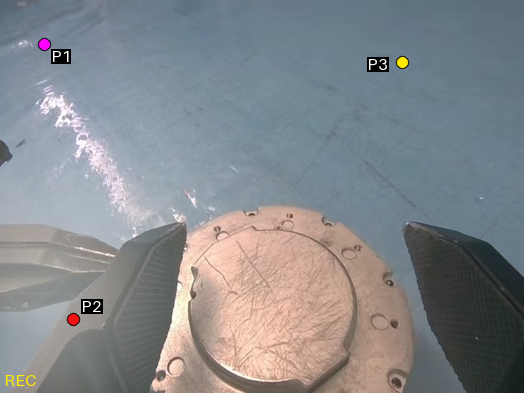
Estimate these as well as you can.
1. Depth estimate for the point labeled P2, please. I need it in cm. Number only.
6.0
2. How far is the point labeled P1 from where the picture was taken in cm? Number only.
40.5
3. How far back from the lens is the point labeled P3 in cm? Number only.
27.6
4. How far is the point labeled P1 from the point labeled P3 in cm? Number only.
42.3
